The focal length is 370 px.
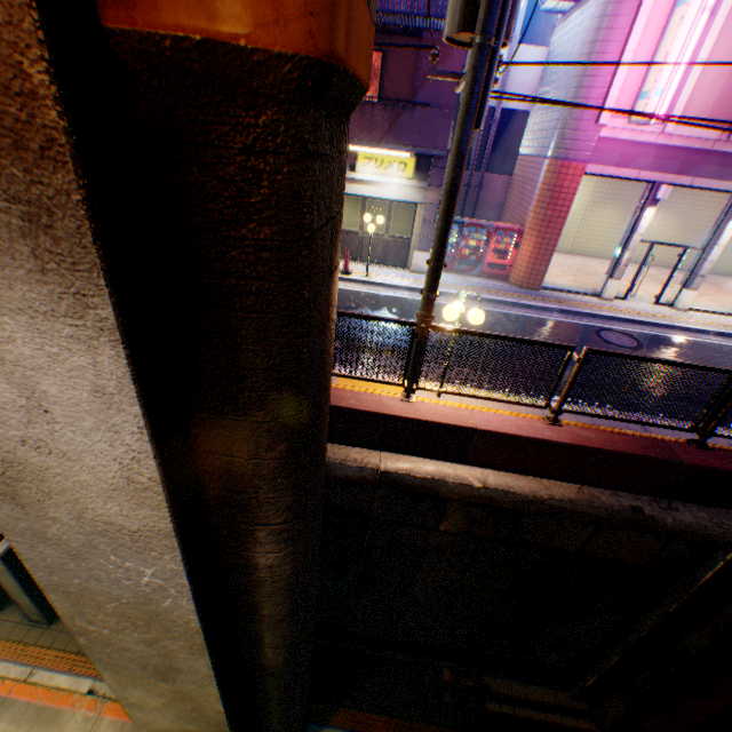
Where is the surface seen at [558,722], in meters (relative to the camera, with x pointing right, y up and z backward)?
(4.31, -7.96, -8.18)

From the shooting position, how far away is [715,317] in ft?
46.9

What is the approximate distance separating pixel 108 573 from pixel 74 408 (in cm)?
187

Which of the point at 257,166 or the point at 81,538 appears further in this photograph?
the point at 81,538

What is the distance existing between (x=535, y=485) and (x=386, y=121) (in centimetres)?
1149

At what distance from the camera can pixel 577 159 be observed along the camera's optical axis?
40.2 ft

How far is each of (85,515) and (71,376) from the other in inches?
51.8

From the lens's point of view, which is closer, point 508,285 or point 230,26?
point 230,26

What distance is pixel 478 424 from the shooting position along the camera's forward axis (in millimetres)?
5547

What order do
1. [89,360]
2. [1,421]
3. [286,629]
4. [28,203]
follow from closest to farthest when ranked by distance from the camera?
[28,203], [89,360], [1,421], [286,629]

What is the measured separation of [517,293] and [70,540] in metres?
14.6

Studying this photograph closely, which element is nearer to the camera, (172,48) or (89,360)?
(172,48)

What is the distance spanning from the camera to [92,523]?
2.70 metres

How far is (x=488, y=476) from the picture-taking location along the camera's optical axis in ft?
18.8

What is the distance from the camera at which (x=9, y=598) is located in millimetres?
8977

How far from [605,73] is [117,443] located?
1555cm

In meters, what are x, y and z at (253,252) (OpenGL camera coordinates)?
(-0.59, 0.59, -1.91)

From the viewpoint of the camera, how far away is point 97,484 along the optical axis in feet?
8.02

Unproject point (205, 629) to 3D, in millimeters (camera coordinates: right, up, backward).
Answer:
(-1537, -2521, -3500)

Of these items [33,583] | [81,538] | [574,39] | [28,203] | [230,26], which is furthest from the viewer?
[574,39]

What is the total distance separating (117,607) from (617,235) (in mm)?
24958

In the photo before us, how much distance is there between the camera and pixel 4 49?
1.23 m

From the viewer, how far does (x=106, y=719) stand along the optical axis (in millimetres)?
7461
